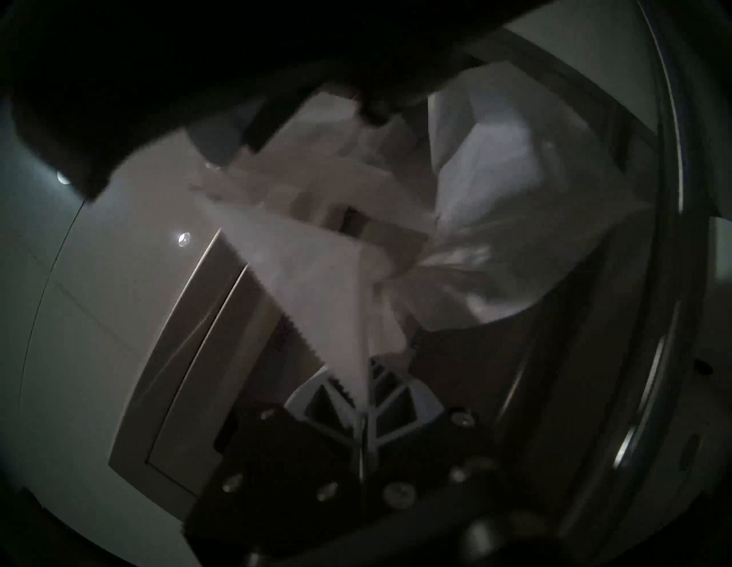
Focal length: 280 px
Determine whether the spot at 130,327 is positioned at a distance of less than 30 centimeters from the camera.
1: No
2: Yes
2

How far from the spot at 482,451 is the spot at 604,434?
1: 5.6 centimeters
2: 10.9 centimeters
2

Please compare the spot at 533,44 and the spot at 266,442 and say which is nearer to the camera.
1: the spot at 533,44
2: the spot at 266,442
2

From where the camera sits, does the spot at 604,434 lie nearer than the spot at 137,242?
1: No
2: Yes
2

Distance of the spot at 272,325 from the lens?
1: 15.4 centimeters
2: 7.9 centimeters
3: 2.1 centimeters
4: 4.0 centimeters
1

What's the range from the camera to the spot at 482,451?
1: 12.9 centimeters
2: 4.1 centimeters
3: 8.8 centimeters
4: 6.0 centimeters
4

Based on this photo, what's the distance between the spot at 137,242 and the spot at 266,442?
1: 17.3 centimeters
2: 11.8 centimeters
1

The spot at 272,325 to the spot at 533,44, how far?
1: 56.7 centimeters
2: 30.2 centimeters
2

